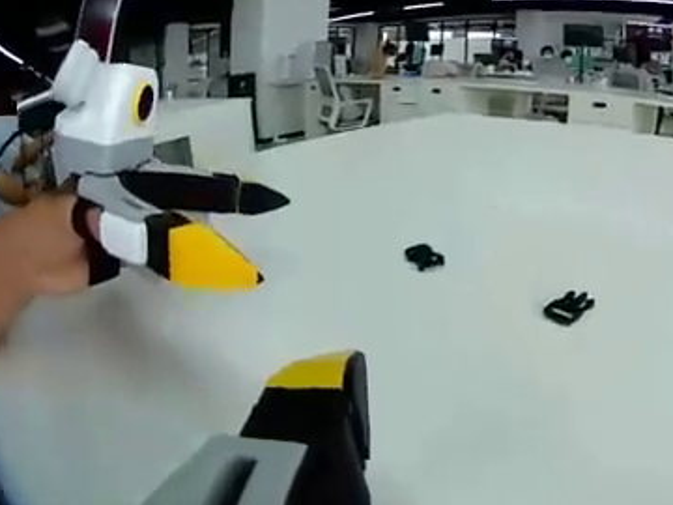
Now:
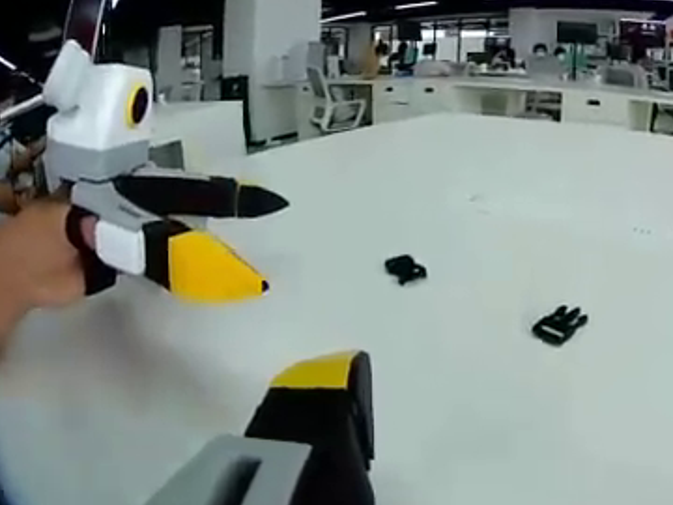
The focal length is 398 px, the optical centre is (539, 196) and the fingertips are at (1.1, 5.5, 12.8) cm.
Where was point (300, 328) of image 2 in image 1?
[299, 321]
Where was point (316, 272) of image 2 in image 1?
[321, 265]
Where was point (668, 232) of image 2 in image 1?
[670, 229]
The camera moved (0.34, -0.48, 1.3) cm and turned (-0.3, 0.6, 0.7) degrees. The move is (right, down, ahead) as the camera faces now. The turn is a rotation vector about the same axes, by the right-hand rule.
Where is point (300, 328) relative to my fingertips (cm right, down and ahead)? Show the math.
Match in image 1: (299, 321)
Lens distortion: too large to triangulate
Depth: about 20.9 cm
Right of the camera: about -15.2 cm
Down from the camera: about 8.4 cm
From the fingertips = (right, down, depth) - fingertips = (-15.2, 8.4, 20.9) - (1.1, 5.5, 12.8) = (-16.3, 2.9, 8.1) cm
Between the fingers? no
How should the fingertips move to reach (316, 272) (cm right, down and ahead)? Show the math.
Match in image 1: (321, 265)
Lens distortion: too large to triangulate
Depth: about 26.9 cm
Right of the camera: about -17.2 cm
Down from the camera: about 5.9 cm
From the fingertips = (right, down, depth) - fingertips = (-17.2, 5.9, 26.9) - (1.1, 5.5, 12.8) = (-18.3, 0.4, 14.1) cm
Between the fingers? no
